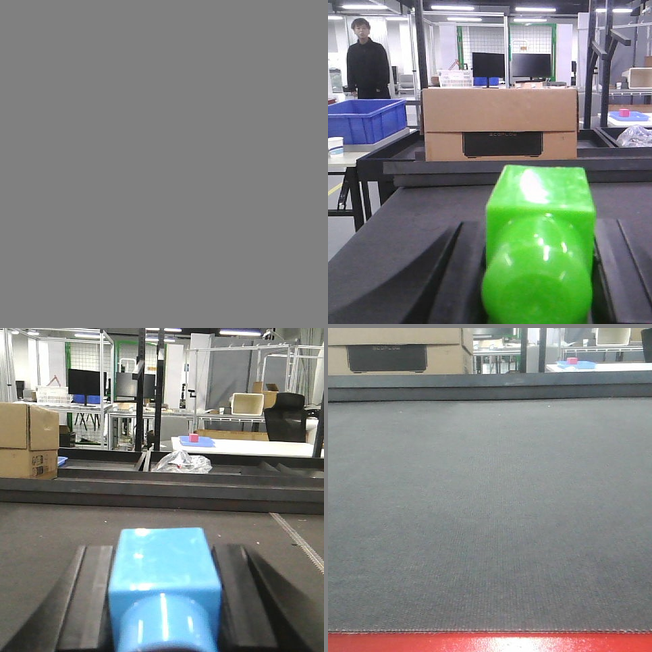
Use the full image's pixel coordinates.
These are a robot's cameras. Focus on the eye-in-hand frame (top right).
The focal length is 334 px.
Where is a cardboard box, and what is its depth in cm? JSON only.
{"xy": [499, 123], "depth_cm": 99.1}
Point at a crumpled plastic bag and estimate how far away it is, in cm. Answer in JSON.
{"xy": [642, 136], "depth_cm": 176.1}
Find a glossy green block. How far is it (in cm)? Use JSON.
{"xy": [539, 198], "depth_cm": 9.7}
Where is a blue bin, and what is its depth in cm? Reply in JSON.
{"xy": [366, 119], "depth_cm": 150.2}
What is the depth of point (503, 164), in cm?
98.8
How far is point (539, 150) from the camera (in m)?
1.015
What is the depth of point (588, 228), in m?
0.093
